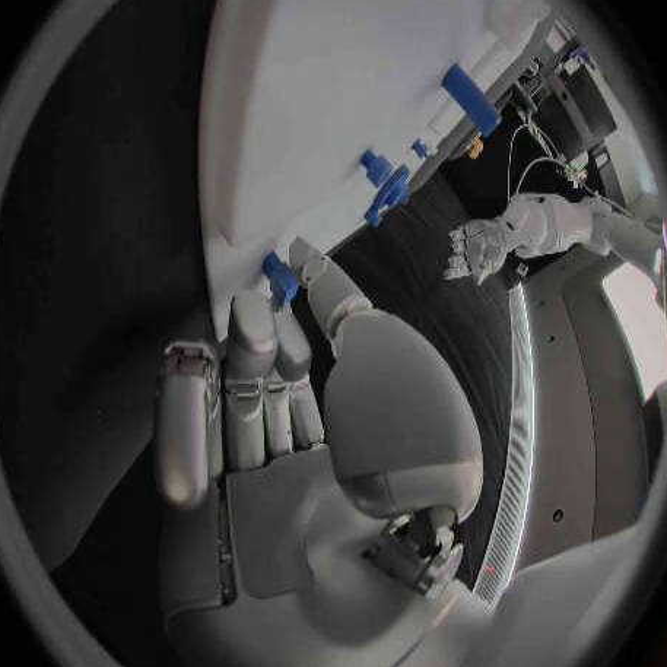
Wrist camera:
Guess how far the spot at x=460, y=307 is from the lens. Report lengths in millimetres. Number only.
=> 1296
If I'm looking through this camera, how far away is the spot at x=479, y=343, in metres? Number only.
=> 1.330
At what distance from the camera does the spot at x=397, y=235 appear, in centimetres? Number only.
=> 113.7
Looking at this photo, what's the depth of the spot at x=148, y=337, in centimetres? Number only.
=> 7.9
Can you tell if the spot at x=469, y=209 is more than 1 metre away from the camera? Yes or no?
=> Yes
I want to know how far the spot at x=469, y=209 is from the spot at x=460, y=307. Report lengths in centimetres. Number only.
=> 153.9
